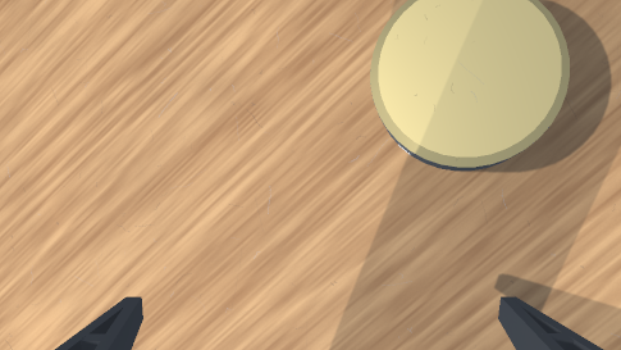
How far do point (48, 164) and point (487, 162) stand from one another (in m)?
0.24

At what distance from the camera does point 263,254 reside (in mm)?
302

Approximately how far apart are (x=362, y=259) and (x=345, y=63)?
10.2cm

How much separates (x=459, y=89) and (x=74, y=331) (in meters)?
0.25

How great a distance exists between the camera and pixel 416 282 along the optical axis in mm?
285

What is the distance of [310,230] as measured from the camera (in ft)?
0.98

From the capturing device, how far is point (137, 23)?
1.064 feet

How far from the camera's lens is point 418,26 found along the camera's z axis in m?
0.26

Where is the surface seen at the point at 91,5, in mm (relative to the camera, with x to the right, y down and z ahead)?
(-128, -99, 331)

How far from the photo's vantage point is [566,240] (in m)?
0.27

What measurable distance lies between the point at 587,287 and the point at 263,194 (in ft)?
0.54

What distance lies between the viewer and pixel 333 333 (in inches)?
11.50

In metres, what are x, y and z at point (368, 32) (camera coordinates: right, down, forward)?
(0.030, -0.074, 0.297)

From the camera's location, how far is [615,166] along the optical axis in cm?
27.0
